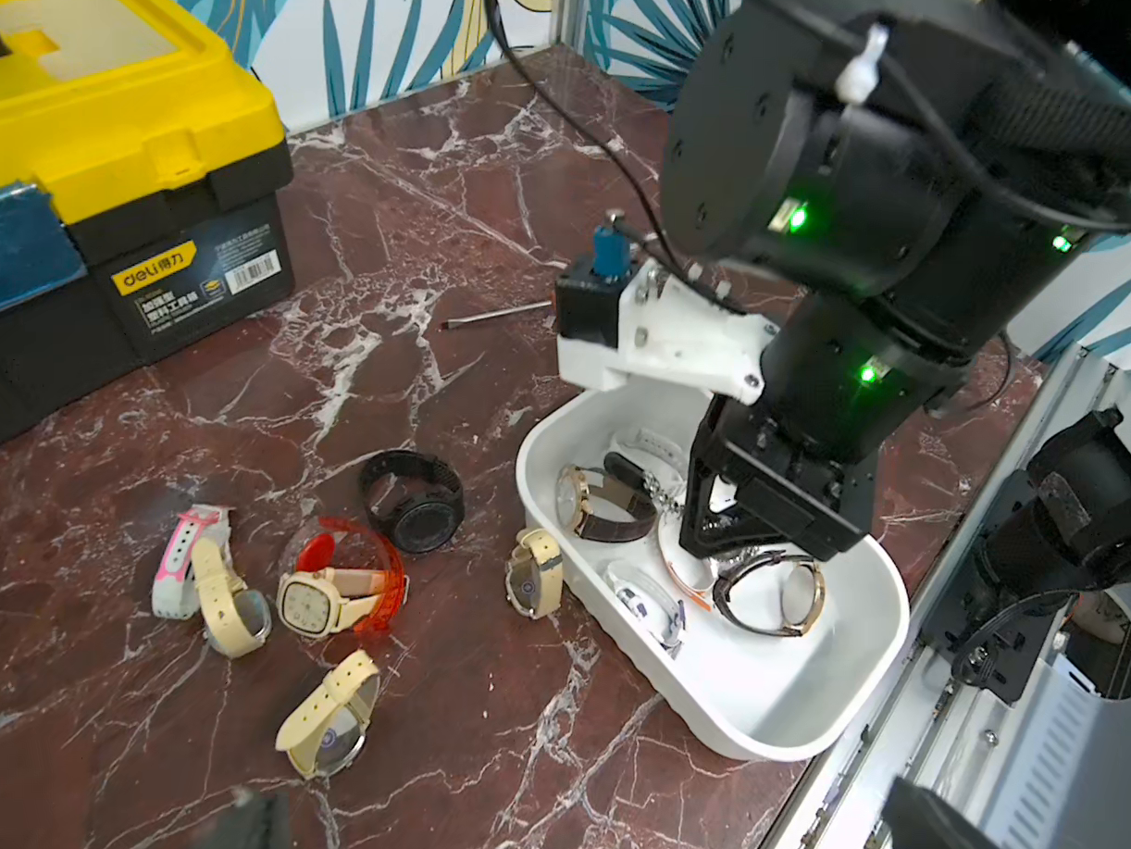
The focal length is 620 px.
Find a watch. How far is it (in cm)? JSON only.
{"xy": [422, 521], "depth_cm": 40.1}
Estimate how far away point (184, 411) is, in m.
0.450
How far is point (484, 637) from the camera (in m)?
0.397
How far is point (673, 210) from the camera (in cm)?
18.1
